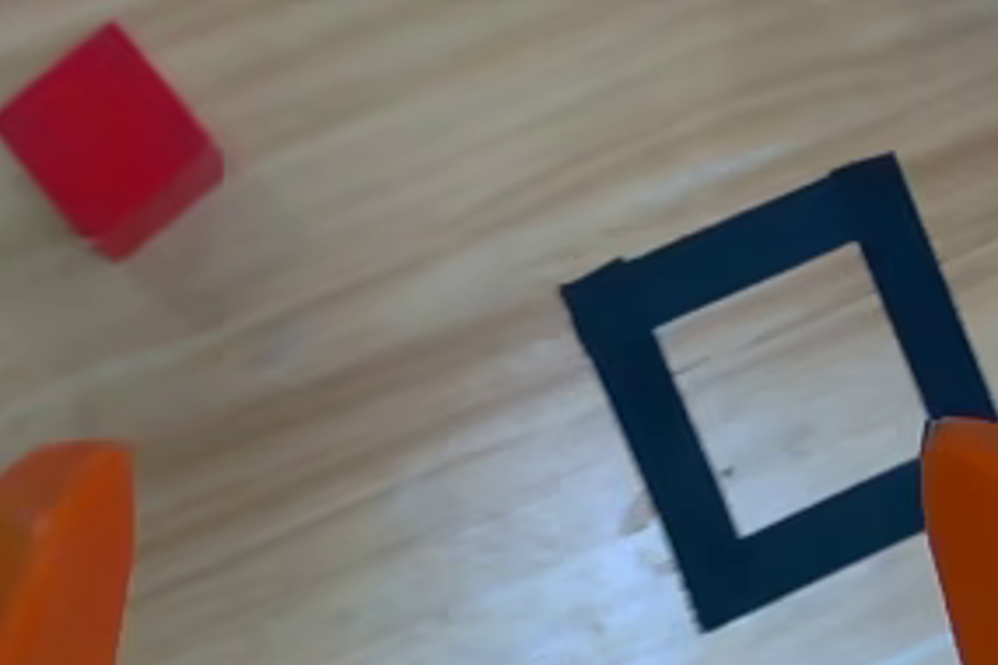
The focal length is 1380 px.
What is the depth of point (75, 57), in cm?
33.1
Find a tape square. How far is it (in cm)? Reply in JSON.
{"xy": [786, 386], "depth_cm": 38.2}
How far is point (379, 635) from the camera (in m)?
0.37
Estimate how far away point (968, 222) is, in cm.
38.5
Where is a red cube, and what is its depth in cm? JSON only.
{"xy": [103, 138], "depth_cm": 33.0}
